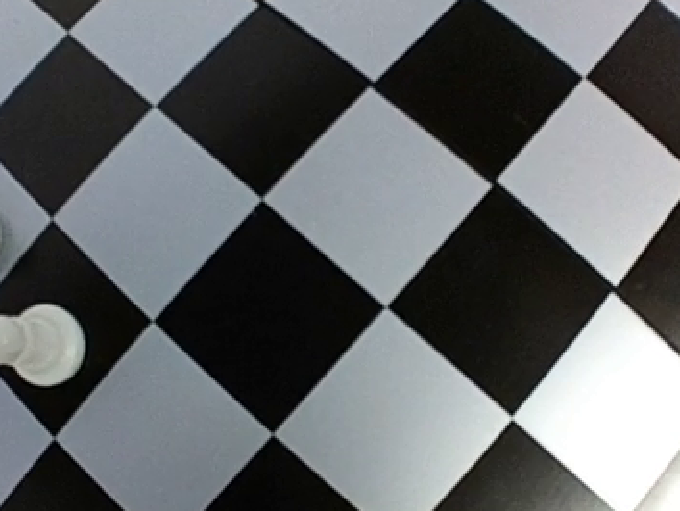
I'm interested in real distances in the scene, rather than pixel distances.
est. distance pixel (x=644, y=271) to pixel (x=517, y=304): 0.03 m.
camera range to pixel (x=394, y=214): 0.12 m.
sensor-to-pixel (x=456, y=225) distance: 0.12 m.
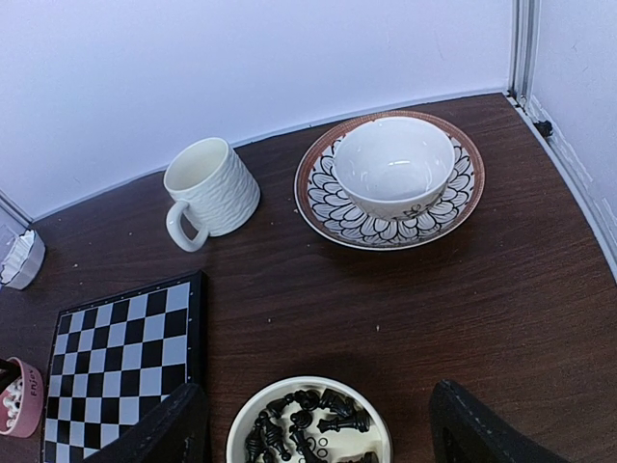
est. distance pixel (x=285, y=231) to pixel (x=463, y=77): 0.36 m.
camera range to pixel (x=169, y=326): 0.32 m.
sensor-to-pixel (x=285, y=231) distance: 0.38 m.
